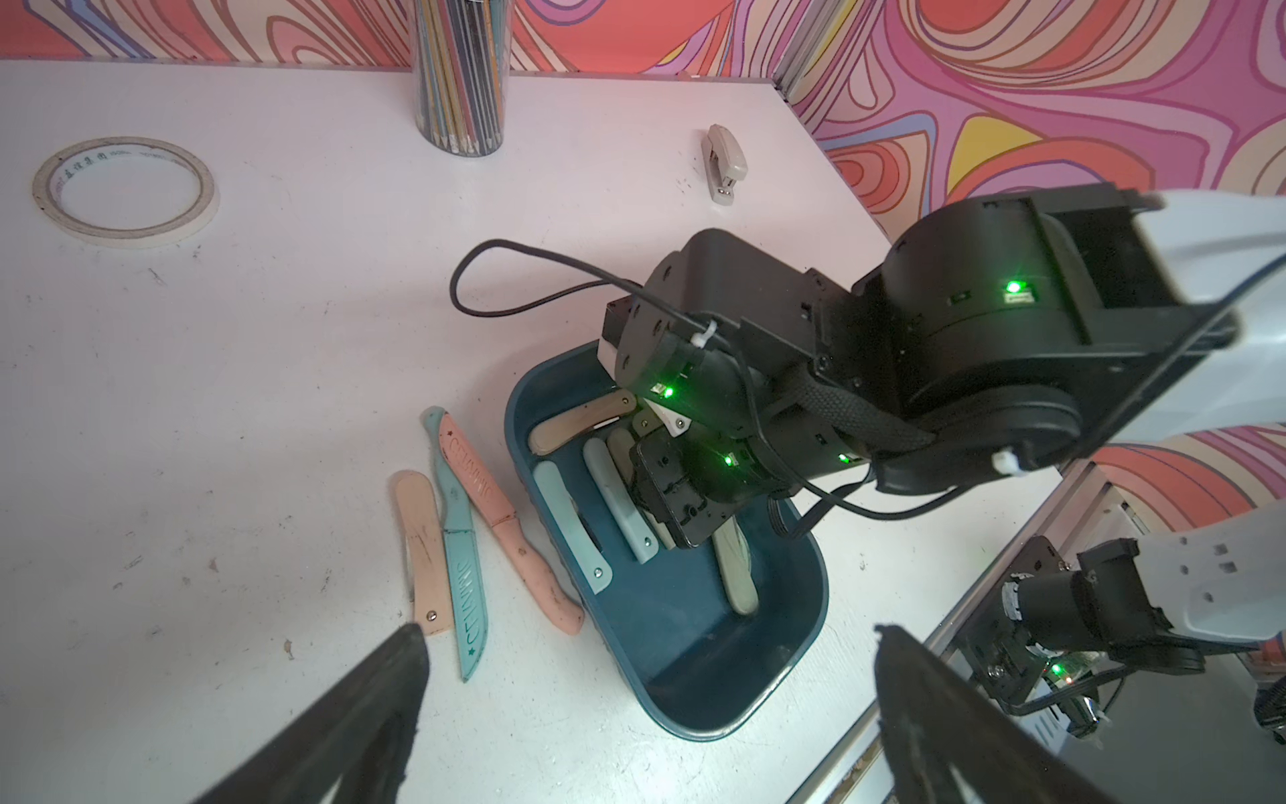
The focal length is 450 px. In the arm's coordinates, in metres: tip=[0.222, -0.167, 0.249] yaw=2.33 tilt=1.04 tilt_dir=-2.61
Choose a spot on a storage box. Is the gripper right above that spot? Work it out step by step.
Storage box: pixel (739, 695)
Spot straight below the gripper: (511, 667)
Offset right in the image ≈ 0.129 m
Offset up in the image ≈ -0.015 m
Image right, in the arm's axes = (cos(yaw), sin(yaw)) = (cos(2.33), sin(2.33)) = (-0.688, 0.725)
Image up, in the arm's axes = (-sin(yaw), cos(yaw)) = (-0.725, -0.688)
Move = offset right × image right + offset up × image up = 0.129 × (-0.688, 0.725) + (-0.015) × (-0.725, -0.688) = (-0.078, 0.104) m
New position = tip + move = (0.222, -0.167) + (-0.078, 0.104) = (0.144, -0.063) m
Distance to move = √((-0.078)² + 0.104²) = 0.130 m
Lined up (within 0.02 m)? 0.130 ≥ 0.02, so no
